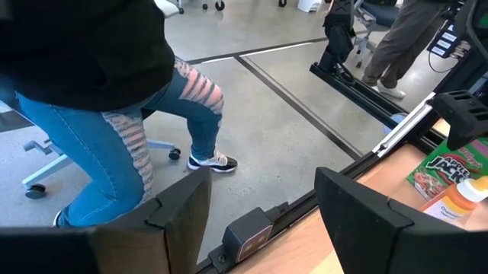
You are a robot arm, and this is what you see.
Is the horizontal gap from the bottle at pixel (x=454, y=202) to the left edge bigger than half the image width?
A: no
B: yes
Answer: B
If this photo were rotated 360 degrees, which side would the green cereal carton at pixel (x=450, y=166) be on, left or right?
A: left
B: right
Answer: B
